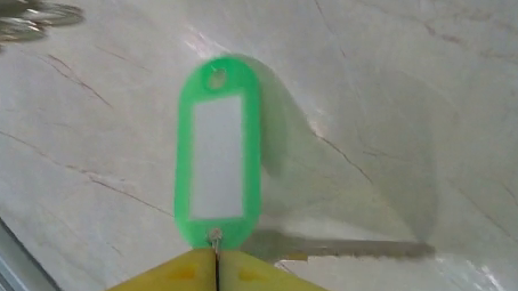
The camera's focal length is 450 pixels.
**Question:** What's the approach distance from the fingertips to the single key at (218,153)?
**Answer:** Around 2.5 cm

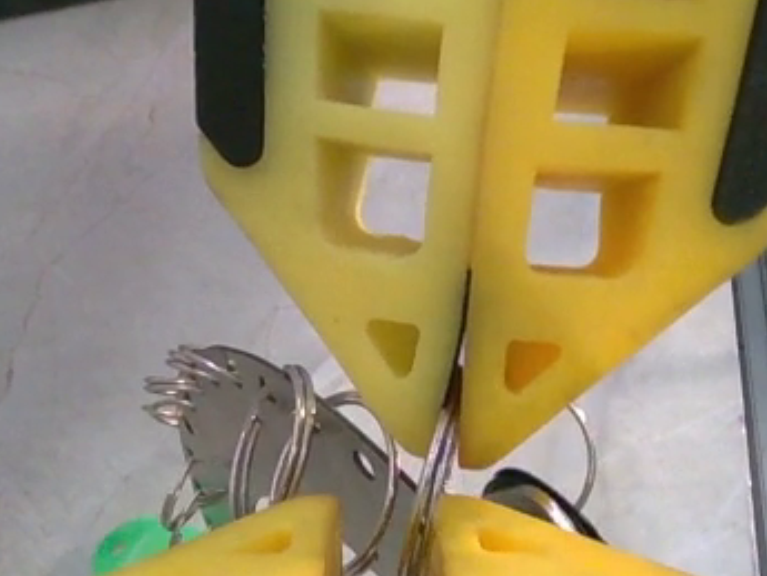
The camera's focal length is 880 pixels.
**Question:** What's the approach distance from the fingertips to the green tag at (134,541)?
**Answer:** Around 10.1 cm

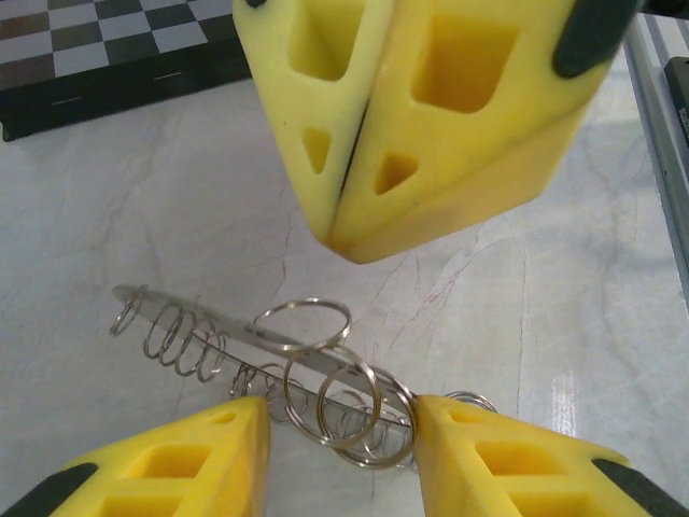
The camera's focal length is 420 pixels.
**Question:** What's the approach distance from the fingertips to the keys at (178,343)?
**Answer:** Around 12.3 cm

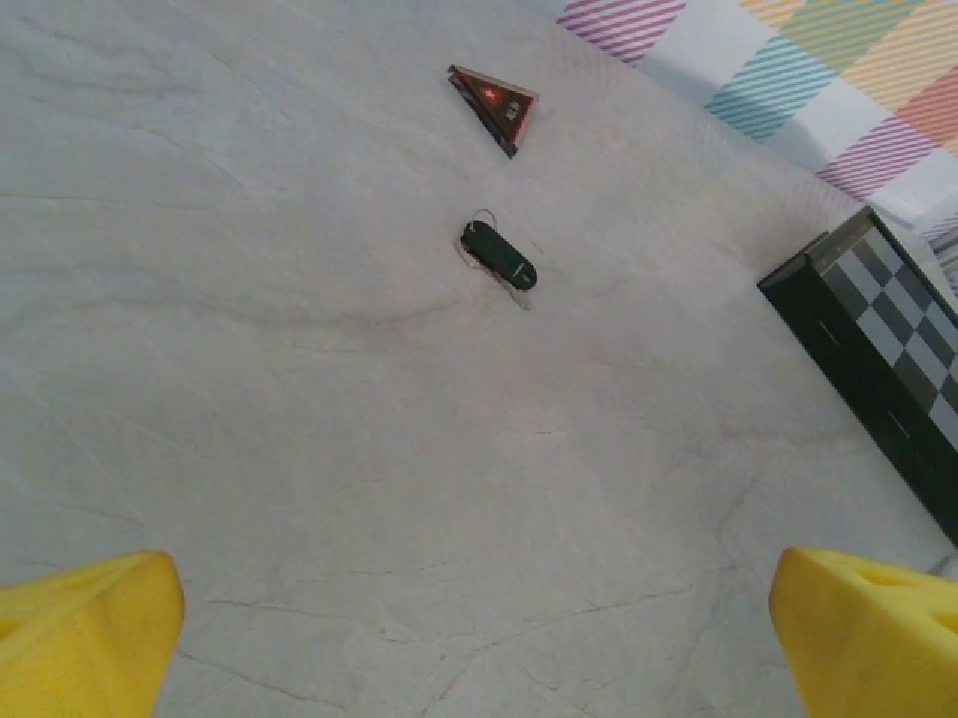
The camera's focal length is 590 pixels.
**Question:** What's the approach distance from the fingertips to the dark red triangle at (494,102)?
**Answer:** Around 33.7 cm

